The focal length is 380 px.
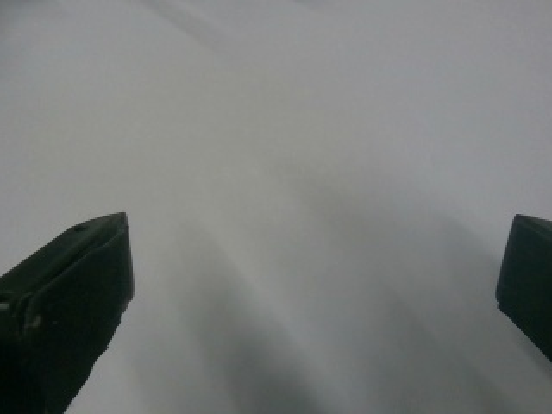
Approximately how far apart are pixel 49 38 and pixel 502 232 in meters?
0.30

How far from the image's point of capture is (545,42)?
0.629 ft

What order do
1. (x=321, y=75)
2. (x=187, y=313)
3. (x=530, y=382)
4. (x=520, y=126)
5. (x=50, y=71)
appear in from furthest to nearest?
(x=50, y=71) > (x=321, y=75) > (x=520, y=126) > (x=187, y=313) > (x=530, y=382)

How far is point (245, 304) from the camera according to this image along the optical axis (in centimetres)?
13.3

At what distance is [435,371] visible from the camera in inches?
4.47

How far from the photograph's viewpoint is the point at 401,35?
211mm

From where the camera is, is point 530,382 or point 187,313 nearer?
point 530,382

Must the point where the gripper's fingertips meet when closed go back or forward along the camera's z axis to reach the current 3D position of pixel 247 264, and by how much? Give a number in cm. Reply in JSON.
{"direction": "forward", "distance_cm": 3.0}

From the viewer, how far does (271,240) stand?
147mm

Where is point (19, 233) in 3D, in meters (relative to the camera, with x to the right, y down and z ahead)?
(-0.114, 0.012, 0.165)

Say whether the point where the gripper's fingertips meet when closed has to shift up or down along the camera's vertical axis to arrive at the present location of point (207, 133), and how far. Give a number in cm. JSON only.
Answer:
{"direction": "up", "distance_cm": 4.3}

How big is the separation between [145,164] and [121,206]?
2.4 cm

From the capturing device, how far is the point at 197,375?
122 millimetres

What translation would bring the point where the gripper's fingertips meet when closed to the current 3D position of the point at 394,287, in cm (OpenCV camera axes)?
(3.2, 2.1, 1.8)

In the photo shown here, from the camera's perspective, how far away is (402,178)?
155 millimetres

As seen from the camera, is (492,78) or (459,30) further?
(459,30)

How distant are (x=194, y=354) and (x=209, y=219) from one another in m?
0.05

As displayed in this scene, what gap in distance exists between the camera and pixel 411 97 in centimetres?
18.2

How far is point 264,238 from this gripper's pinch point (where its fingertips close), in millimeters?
38

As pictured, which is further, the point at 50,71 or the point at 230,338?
the point at 50,71

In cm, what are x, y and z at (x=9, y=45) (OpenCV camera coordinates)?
(-18.8, -11.4, 26.2)

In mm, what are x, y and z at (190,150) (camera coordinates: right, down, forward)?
(-41, -27, 180)

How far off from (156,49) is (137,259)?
0.15 meters

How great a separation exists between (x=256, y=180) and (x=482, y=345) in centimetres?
10.4

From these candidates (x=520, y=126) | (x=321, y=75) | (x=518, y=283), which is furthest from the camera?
(x=321, y=75)

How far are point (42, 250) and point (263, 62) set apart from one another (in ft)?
0.57

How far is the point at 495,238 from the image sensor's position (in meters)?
0.14
